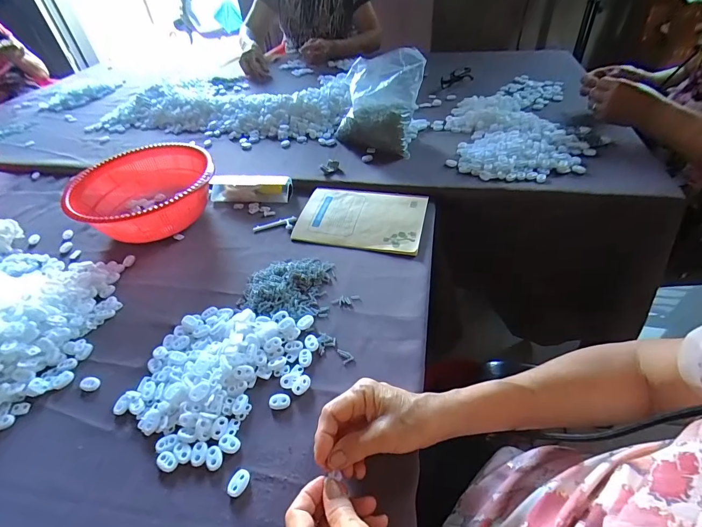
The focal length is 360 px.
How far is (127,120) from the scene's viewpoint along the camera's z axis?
1.016m

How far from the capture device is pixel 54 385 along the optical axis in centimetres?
42.9

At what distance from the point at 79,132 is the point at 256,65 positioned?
1.879ft

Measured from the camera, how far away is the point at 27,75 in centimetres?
148.3

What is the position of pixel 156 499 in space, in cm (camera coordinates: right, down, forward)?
(-18.1, 22.0, 33.4)

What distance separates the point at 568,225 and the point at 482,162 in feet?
0.647

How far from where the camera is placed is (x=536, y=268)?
758 millimetres

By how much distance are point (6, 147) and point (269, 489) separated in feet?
3.967

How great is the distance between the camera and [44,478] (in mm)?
358

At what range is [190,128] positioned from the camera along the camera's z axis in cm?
95.7

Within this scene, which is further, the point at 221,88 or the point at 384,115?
the point at 221,88

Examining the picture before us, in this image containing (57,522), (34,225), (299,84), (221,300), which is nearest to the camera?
(57,522)

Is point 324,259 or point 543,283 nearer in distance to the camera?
point 324,259

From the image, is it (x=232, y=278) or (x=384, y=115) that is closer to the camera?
(x=232, y=278)

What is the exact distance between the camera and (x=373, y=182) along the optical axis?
2.233 feet

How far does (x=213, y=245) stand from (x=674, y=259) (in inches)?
33.03

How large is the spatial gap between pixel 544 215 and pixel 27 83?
2.020 meters

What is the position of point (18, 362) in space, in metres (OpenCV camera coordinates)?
(-0.405, 0.120, 0.436)

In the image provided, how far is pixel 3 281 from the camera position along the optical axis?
1.797ft

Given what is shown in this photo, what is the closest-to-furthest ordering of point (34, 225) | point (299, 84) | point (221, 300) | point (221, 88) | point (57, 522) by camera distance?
1. point (57, 522)
2. point (221, 300)
3. point (34, 225)
4. point (221, 88)
5. point (299, 84)

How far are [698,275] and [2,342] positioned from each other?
3.860ft

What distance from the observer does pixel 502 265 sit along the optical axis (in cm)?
76.6

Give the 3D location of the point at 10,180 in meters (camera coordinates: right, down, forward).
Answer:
(-0.804, -0.195, 0.847)
